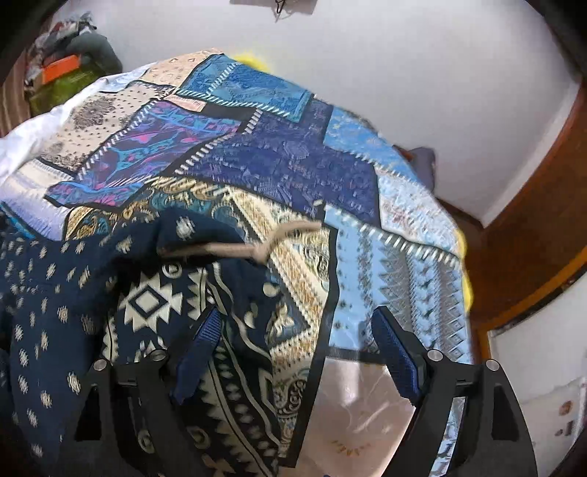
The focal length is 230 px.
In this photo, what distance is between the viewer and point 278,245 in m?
0.147

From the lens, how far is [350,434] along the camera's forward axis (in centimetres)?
9.6

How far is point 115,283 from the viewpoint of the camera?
0.096 metres

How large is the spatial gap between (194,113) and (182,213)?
0.313 m

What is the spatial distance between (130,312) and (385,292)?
0.181 meters

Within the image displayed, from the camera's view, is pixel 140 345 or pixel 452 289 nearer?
pixel 140 345

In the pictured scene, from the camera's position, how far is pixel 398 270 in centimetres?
19.6

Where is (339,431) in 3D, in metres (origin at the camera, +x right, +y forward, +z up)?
(0.025, 0.098, -0.106)

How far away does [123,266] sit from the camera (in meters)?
0.099

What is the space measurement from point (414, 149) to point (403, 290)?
4.171 ft

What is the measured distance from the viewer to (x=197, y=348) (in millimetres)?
77

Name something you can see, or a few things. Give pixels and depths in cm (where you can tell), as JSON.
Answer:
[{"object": "patterned border panel", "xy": [228, 385]}, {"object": "beige drawstring", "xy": [256, 250], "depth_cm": 13.7}, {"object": "garment", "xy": [55, 293]}, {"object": "white wall", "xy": [403, 73], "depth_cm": 81.2}]

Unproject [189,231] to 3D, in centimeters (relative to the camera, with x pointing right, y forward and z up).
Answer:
(-6.0, 11.6, 0.9)

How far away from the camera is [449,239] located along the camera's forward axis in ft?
0.793

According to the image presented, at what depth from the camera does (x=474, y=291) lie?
1.078 metres

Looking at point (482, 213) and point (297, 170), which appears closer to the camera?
point (297, 170)

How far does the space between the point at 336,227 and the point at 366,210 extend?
0.214 feet
